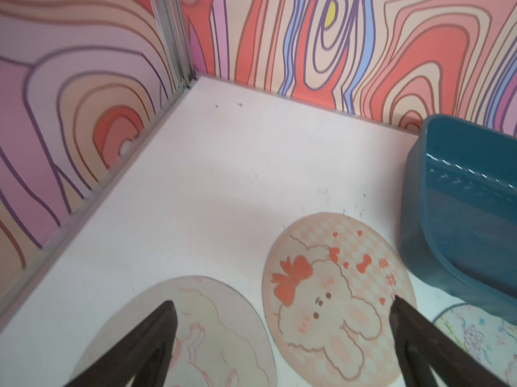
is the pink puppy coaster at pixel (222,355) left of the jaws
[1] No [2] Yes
[2]
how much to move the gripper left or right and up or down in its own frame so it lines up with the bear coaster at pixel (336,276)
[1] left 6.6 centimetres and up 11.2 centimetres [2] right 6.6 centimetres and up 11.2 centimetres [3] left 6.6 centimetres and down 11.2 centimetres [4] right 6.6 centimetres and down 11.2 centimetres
[4]
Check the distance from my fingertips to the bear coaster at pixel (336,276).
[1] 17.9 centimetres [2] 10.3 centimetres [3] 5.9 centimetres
[1]
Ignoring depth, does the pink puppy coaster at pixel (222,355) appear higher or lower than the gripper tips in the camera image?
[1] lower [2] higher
[1]
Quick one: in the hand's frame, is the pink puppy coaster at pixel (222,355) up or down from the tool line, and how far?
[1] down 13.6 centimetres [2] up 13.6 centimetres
[1]
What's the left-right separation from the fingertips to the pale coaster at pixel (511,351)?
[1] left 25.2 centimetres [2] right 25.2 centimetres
[2]
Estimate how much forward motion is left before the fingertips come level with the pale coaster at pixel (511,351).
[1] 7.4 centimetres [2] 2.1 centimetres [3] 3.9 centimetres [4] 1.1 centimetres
[1]
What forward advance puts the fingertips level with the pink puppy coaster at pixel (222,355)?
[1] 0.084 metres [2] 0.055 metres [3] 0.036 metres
[2]
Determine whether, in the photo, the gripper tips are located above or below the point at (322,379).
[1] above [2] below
[1]
